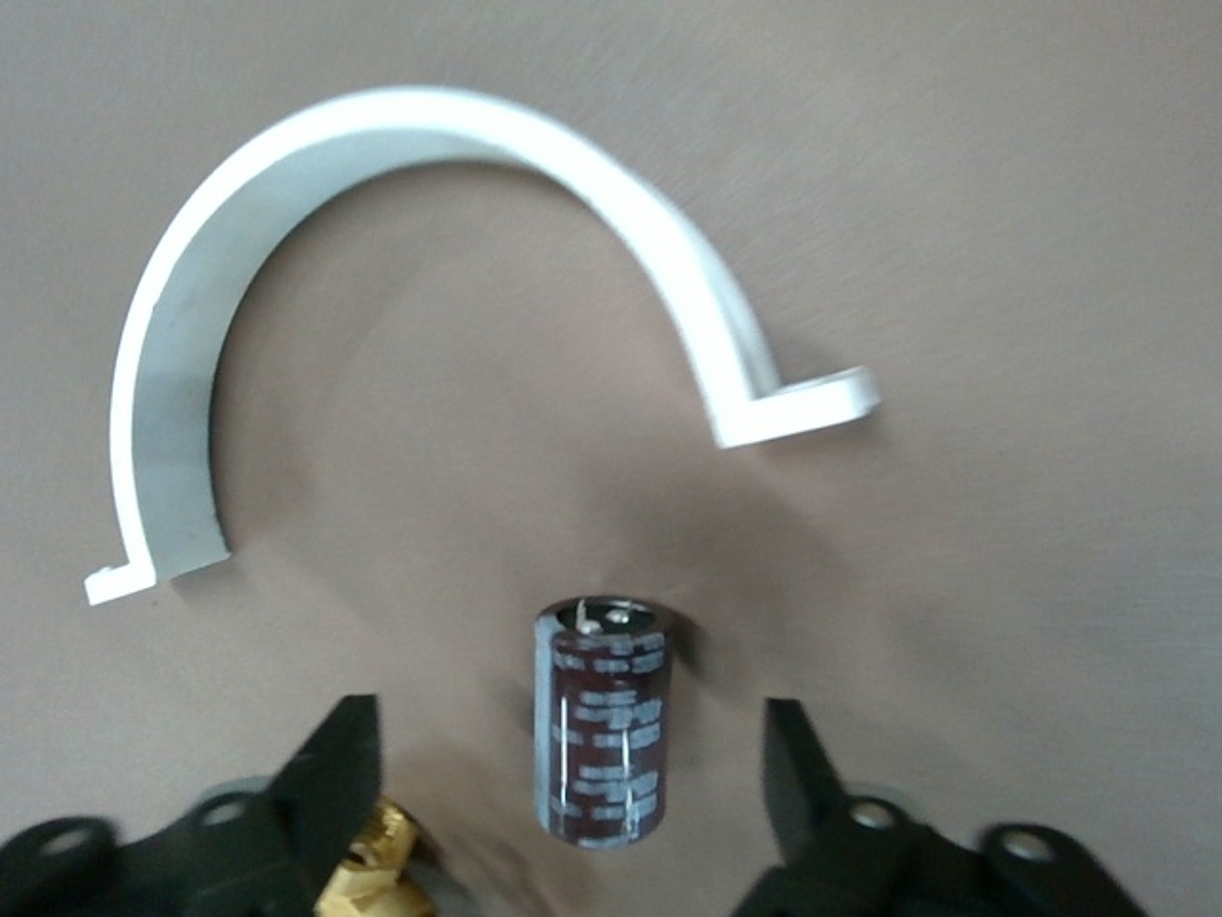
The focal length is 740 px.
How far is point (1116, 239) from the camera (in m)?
0.136
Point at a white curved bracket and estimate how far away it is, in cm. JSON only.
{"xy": [350, 138], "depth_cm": 15.8}
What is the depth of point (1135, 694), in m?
0.146
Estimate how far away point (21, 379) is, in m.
0.223
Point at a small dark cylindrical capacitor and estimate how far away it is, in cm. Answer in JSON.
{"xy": [600, 644], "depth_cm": 15.1}
